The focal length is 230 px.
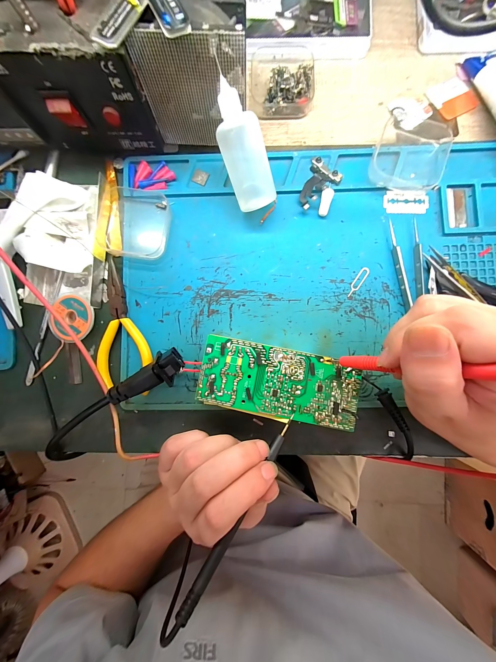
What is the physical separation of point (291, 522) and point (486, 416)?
0.29 m

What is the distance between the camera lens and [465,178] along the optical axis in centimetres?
22.4

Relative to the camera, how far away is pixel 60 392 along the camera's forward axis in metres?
0.21

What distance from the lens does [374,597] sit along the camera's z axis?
0.20 meters

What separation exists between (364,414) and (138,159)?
32.8cm

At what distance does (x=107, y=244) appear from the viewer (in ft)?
0.73

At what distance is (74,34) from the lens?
0.15 meters

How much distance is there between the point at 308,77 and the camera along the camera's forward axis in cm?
22.6

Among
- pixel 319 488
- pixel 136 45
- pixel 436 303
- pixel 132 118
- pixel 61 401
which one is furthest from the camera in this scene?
pixel 319 488

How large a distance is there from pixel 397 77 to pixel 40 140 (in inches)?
13.94

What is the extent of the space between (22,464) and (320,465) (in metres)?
1.08

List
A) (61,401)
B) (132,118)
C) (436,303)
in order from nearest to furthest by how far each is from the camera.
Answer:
(436,303)
(132,118)
(61,401)

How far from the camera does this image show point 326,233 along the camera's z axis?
0.733 ft

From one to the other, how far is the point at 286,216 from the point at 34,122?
0.746 feet

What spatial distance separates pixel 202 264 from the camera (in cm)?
22.4

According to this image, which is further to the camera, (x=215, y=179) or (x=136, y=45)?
(x=215, y=179)

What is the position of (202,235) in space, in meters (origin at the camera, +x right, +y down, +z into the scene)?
(-0.044, -0.094, 0.225)

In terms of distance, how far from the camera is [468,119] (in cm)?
23.3

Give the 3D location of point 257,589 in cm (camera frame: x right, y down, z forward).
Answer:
(0.9, 23.5, 20.9)

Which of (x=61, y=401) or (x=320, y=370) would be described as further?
(x=61, y=401)

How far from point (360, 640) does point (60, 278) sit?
15.76 inches

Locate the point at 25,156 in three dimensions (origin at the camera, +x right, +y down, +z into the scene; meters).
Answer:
(-0.221, -0.173, 0.228)

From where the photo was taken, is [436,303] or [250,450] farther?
[250,450]
